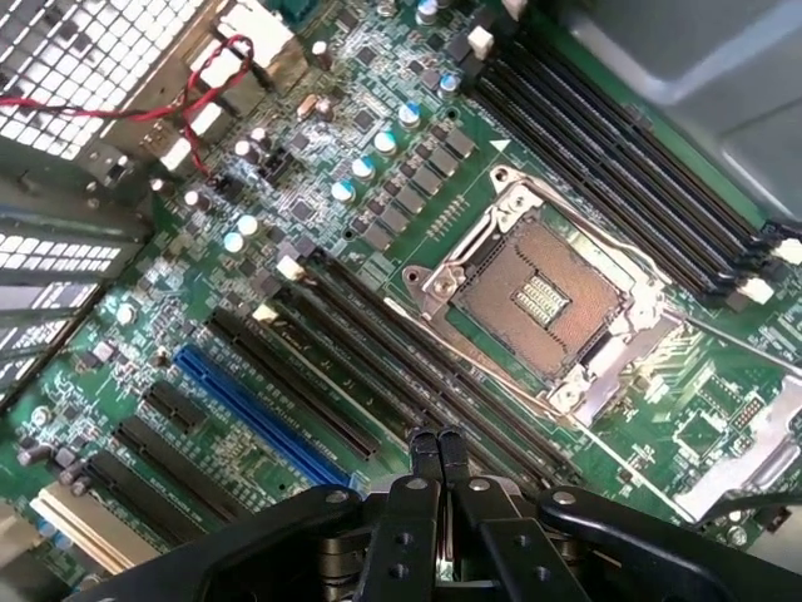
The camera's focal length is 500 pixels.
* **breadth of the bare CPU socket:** 5.7 cm
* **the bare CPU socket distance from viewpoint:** 20.8 cm
